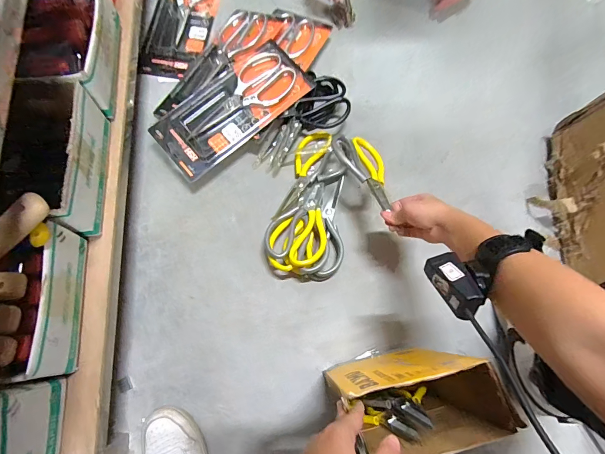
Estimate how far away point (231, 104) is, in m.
0.60
